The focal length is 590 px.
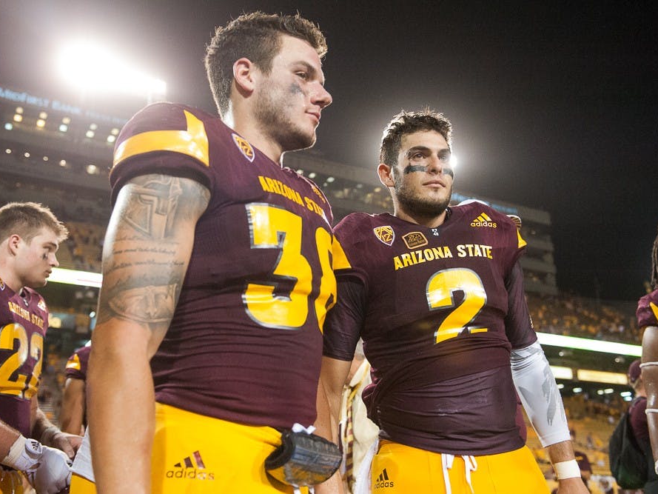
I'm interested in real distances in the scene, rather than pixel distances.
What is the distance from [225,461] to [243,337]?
12.3 inches

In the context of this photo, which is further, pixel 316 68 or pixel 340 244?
pixel 340 244

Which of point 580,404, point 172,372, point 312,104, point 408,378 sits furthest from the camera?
point 580,404

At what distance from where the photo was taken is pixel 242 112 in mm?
2137

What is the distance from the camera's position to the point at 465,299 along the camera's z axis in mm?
2596

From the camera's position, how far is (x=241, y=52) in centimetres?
221

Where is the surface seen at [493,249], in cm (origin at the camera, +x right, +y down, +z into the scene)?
(79, 1, 281)

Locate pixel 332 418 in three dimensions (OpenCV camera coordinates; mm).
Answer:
(16, 711, 2426)

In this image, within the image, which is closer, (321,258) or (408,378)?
(321,258)

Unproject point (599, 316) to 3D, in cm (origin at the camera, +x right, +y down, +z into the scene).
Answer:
(1799, 462, 3869)

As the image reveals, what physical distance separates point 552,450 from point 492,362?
541 mm

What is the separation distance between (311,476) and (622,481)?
504 centimetres

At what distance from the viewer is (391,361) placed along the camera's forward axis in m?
2.65

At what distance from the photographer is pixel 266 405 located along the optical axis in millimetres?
1545

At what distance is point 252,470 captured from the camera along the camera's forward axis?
56.8 inches

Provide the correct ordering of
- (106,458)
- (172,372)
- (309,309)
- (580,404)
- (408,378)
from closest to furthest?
1. (106,458)
2. (172,372)
3. (309,309)
4. (408,378)
5. (580,404)

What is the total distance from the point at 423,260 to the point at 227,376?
1.42 meters

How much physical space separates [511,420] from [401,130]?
161 centimetres

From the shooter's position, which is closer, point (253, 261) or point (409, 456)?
point (253, 261)

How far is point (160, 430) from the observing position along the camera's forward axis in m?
1.43

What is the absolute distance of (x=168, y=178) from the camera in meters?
1.52

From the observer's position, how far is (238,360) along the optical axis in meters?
1.53

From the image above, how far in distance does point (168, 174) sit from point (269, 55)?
852 mm
